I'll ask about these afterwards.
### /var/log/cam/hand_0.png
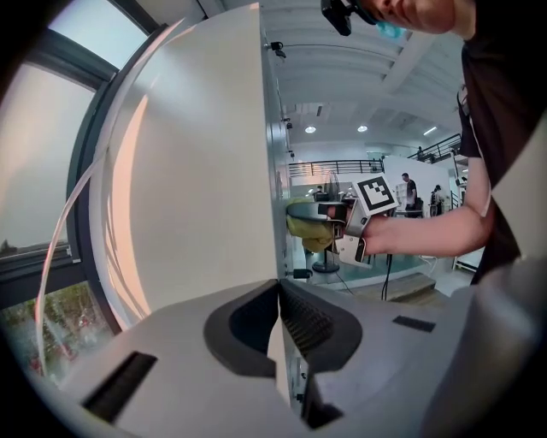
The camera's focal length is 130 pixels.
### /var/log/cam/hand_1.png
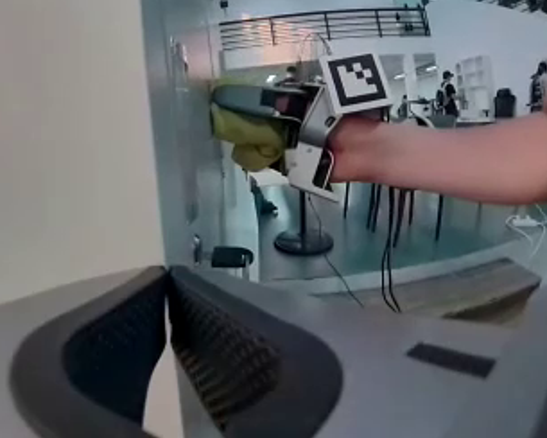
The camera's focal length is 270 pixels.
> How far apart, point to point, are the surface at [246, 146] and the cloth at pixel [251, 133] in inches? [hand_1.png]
1.0
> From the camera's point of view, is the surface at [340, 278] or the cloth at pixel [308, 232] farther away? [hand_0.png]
surface at [340, 278]
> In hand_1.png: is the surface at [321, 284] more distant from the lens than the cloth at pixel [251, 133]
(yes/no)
Yes.
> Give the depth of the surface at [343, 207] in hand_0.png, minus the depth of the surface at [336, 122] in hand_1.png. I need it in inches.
-2.5
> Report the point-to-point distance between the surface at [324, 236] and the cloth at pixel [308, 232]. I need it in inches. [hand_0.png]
1.2
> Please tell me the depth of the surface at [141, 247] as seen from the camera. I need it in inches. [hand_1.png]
4.2
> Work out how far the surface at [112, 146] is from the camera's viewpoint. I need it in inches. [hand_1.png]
3.4
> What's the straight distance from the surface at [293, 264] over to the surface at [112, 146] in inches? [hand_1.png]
74.9
